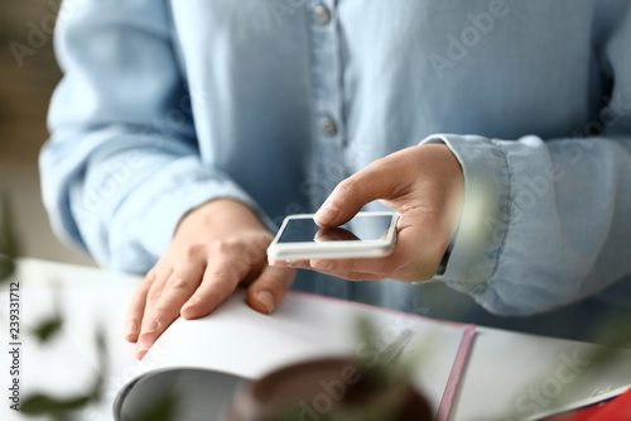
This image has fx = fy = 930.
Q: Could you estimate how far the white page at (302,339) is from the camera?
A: It's 0.619 meters away.
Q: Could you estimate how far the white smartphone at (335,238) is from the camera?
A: It's 0.516 meters away.
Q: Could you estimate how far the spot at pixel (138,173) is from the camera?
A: It's 0.835 meters away.
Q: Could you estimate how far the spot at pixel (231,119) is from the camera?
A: It's 0.823 meters away.
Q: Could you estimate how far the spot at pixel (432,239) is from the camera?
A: It's 0.552 meters away.
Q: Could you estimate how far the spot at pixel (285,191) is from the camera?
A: It's 0.841 meters away.
